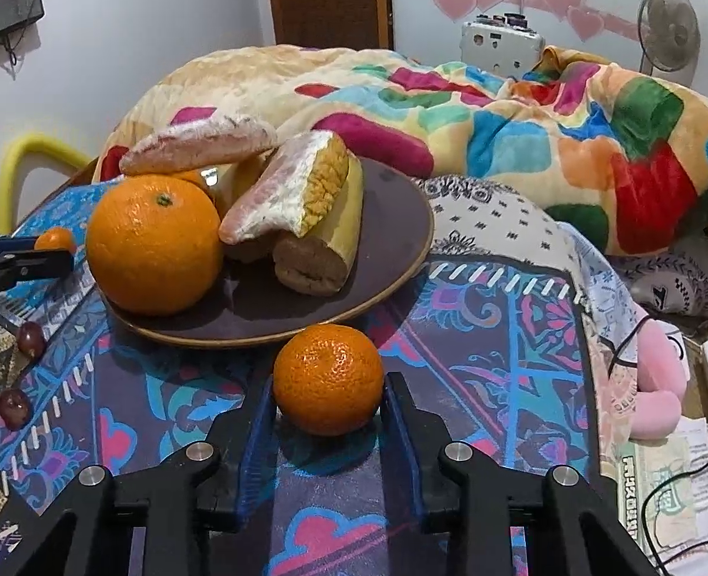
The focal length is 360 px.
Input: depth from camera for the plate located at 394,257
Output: 17.1 centimeters
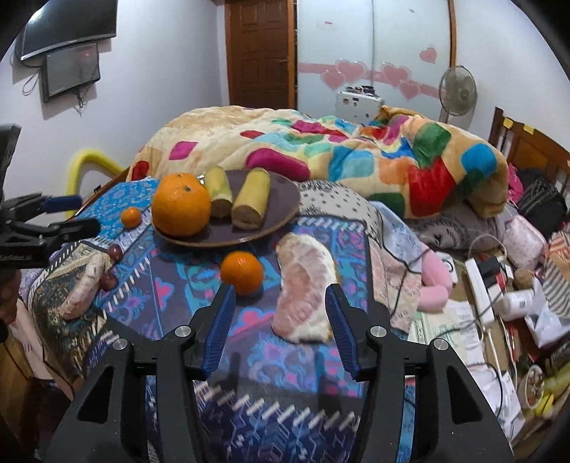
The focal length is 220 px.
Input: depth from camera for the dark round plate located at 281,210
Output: 25.7 centimeters
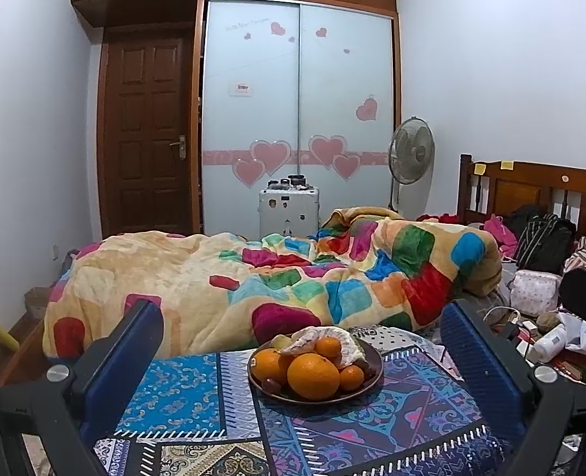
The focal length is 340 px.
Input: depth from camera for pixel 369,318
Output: 78.5 centimeters
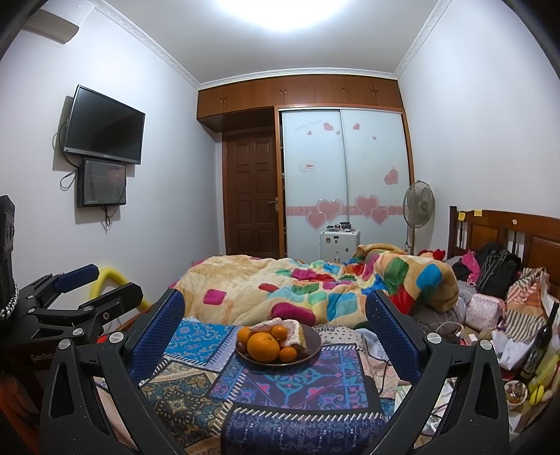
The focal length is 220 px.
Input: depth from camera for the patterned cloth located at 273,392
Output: 30.5 centimeters
